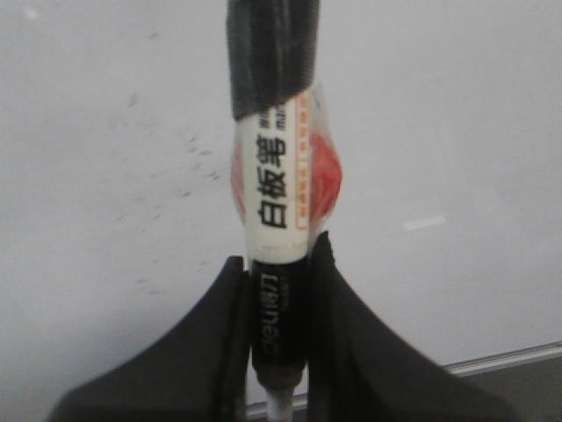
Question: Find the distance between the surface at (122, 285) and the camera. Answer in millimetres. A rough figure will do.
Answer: 323

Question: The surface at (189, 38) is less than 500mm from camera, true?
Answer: Yes.

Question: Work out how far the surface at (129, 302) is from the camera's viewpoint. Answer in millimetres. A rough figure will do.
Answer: 331

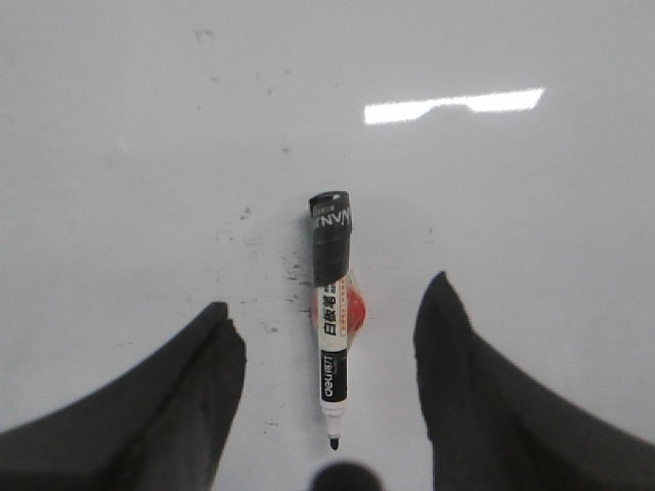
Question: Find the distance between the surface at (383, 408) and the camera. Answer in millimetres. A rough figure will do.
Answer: 305

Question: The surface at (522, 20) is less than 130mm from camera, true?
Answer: No.

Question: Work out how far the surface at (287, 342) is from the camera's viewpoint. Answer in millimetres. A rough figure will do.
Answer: 300

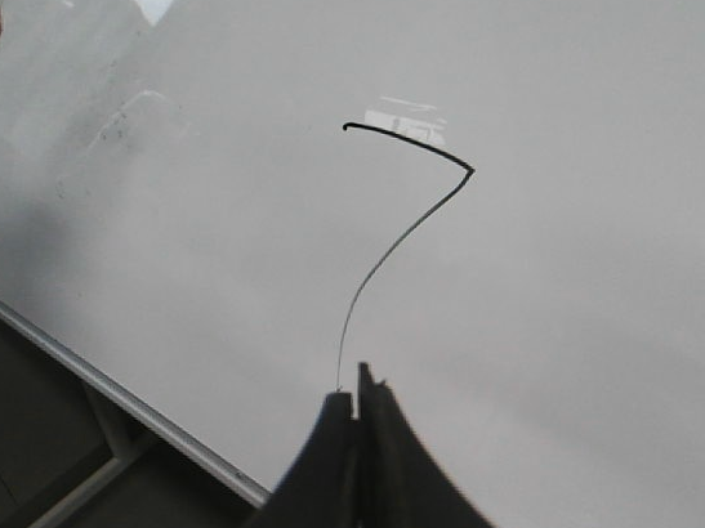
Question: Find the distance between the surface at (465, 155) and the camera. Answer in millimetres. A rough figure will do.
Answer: 419

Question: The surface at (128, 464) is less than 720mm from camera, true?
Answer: No.

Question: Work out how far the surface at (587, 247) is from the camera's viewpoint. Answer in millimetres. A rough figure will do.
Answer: 373

